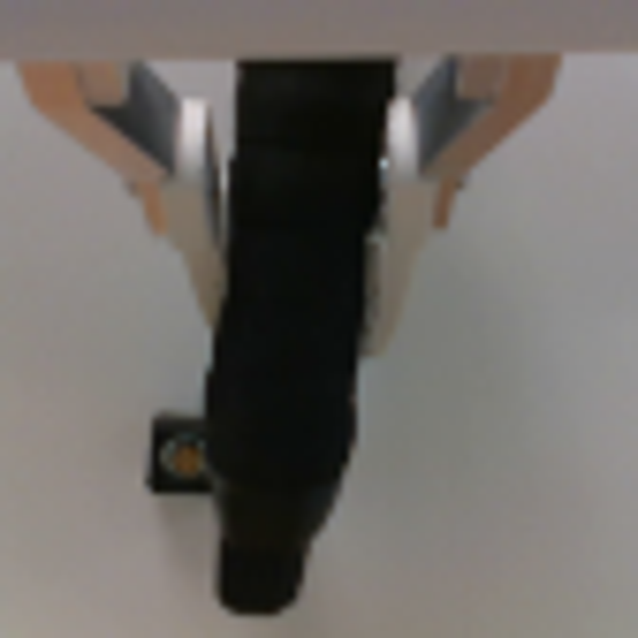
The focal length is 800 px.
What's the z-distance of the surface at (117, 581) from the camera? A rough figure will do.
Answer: Estimated at 0.22 meters.
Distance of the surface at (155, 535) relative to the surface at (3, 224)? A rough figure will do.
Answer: roughly 0.10 meters
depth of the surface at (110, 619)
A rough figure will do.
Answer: 0.22 meters.
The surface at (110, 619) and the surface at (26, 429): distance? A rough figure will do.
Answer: My estimate is 0.06 meters.
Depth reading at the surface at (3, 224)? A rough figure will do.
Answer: 0.22 meters.
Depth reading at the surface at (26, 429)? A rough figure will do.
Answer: The surface at (26, 429) sits about 0.22 meters away.
